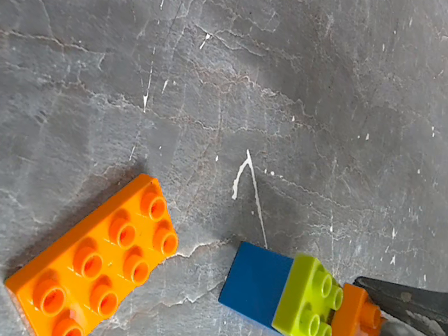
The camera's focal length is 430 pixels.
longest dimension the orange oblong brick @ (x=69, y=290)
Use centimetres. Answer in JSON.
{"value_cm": 6.2}

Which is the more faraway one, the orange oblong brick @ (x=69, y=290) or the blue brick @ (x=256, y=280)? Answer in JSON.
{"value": "blue brick"}

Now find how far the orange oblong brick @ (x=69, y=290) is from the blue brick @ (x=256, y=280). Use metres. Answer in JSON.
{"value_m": 0.103}

